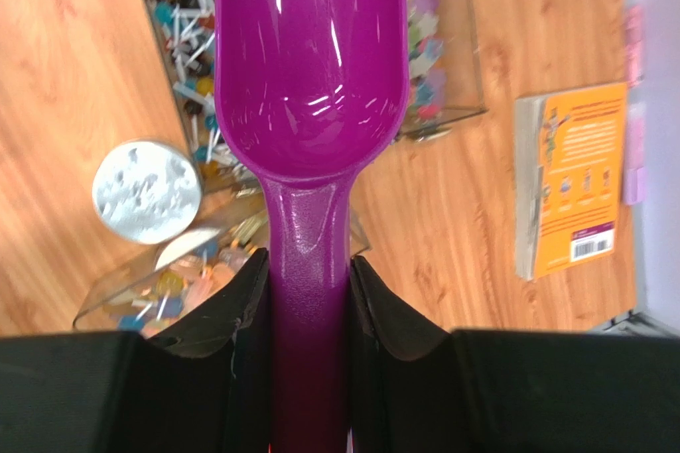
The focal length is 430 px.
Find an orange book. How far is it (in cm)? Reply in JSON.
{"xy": [569, 122], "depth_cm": 43.4}
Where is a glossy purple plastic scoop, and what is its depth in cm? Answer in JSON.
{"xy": [312, 57], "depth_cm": 12.0}
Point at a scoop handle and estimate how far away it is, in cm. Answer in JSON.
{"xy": [307, 211], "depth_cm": 11.4}
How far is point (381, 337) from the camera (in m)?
0.076
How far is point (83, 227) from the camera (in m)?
0.356
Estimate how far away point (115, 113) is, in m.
0.340
